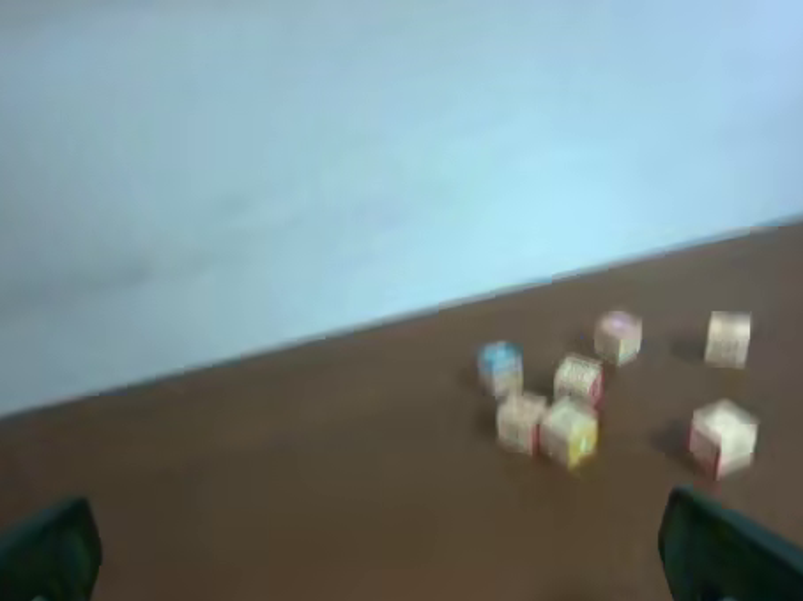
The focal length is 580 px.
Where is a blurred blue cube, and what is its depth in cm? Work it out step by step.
Location: (499, 366)
Endpoints: (478, 371), (522, 371)
Apparent span = 522 − 478 = 44 px
Actual span ≈ 3.9 cm
Depth = focal length × actual span ÷ apparent span = 580 × 3.9 ÷ 44 = 51.4 cm
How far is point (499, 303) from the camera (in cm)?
65.0
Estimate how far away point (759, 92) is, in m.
0.604
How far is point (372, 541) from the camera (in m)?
0.406
